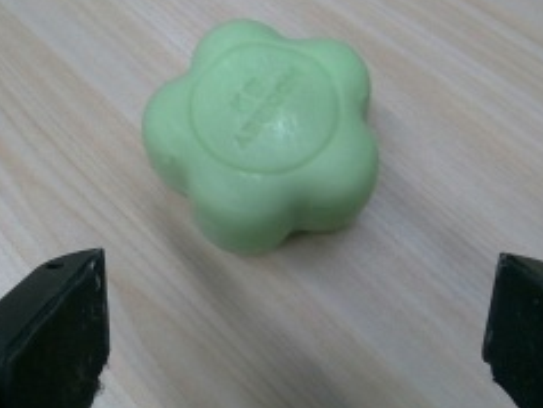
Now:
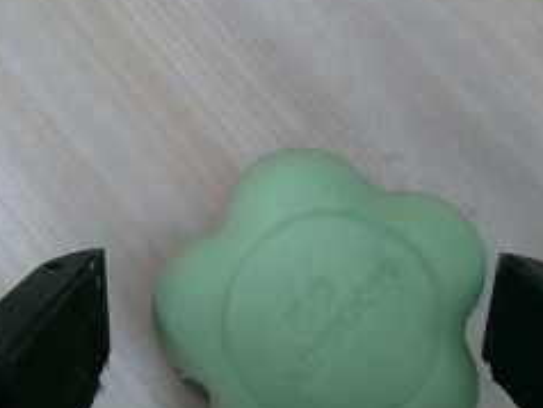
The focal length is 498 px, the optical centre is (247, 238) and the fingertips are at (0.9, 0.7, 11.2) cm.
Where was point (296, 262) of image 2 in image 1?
[235, 72]
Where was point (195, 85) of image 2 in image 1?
[168, 35]
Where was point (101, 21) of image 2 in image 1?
[102, 5]
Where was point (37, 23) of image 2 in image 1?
[58, 11]
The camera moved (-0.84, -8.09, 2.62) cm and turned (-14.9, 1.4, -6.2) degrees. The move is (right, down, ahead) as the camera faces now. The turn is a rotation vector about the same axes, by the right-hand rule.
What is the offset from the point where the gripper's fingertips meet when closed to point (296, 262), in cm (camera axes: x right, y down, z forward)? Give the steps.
Match in image 1: (235, 72)
Lens distortion: small
Without the rotation = (235, 72) rotated by (14.9, -1.4, 6.2) degrees = (248, -91)
Disparity in y = -91 − 262 = -353 px
Pixels from centre = -91 − 238 = -329 px
Depth = (focal length × move down − pixels from centre × move ahead) ÷ disparity = (498 × (-8.09) − (-329) × 2.62) ÷ (-353) = (-4028.82 − (-861.98)) ÷ (-353) = -3166.84 ÷ (-353) = 9.0 cm
Right of the camera = (x − centre x) × depth ÷ focal length = (296 − 247) × 9.0 ÷ 498 = 0.9 cm
Down from the camera = (y − centre y) × depth ÷ focal length = (262 − 238) × 9.0 ÷ 498 = 0.4 cm
Offset = (right, down, depth) − fingertips = (0.9, 0.4, 9.0) − (0.9, 0.7, 11.2) = (0.0, -0.3, -2.2) cm
Between the fingers? yes
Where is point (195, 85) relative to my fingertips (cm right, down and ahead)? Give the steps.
Match in image 1: (168, 35)
Lens distortion: small
Without the rotation = (168, 35) rotated by (14.9, -1.4, 6.2) degrees = (175, -149)
Disparity in y = -149 − 85 = -234 px
Pixels from centre = -149 − 238 = -387 px
Depth = (focal length × move down − pixels from centre × move ahead) ÷ disparity = (498 × (-8.09) − (-387) × 2.62) ÷ (-234) = (-4028.82 − (-1013.94)) ÷ (-234) = -3014.88 ÷ (-234) = 12.9 cm
Right of the camera = (x − centre x) × depth ÷ focal length = (195 − 247) × 12.9 ÷ 498 = -1.3 cm
Down from the camera = (y − centre y) × depth ÷ focal length = (85 − 238) × 12.9 ÷ 498 = -4.0 cm
Offset = (right, down, depth) − fingertips = (-1.3, -4.0, 12.9) − (0.9, 0.7, 11.2) = (-2.2, -4.7, 1.7) cm
Between the fingers? no
